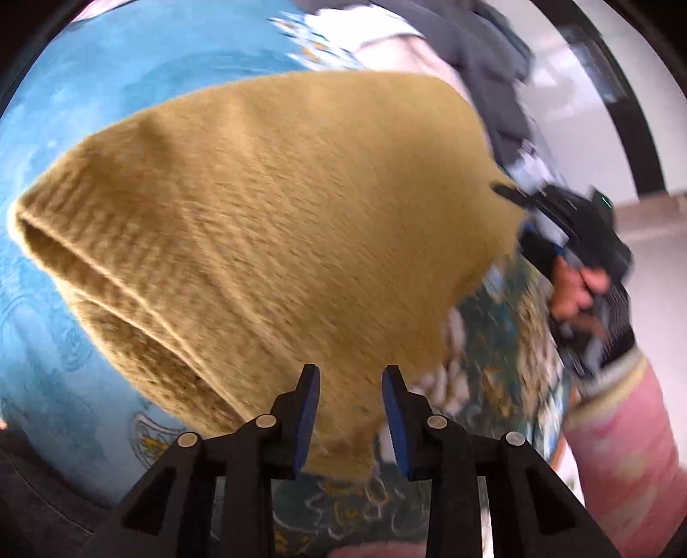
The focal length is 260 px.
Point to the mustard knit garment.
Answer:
(275, 223)

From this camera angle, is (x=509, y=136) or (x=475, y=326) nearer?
(x=475, y=326)

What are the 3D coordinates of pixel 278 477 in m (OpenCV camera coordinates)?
(-0.021, 0.053, 0.064)

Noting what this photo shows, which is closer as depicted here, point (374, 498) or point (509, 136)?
point (374, 498)

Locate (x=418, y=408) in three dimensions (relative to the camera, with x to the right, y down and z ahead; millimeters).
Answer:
(25, 38, 85)

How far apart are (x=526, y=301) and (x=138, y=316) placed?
49.1cm

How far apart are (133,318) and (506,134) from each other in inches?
20.68

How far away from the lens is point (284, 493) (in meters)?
0.153

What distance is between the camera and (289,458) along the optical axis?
0.065m

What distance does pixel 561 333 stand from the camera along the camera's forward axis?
16.1 cm

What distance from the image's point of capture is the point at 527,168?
407mm

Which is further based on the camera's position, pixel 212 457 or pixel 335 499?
pixel 335 499

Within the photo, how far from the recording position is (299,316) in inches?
5.92

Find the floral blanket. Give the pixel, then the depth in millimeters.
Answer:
(494, 344), 299 millimeters

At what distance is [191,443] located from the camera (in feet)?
0.201

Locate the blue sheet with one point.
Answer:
(107,86)

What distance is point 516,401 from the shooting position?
32.2 centimetres

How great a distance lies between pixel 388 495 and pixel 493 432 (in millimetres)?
180

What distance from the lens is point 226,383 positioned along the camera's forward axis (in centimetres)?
12.7

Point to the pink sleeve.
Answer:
(623, 451)

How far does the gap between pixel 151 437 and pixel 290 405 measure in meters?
0.118
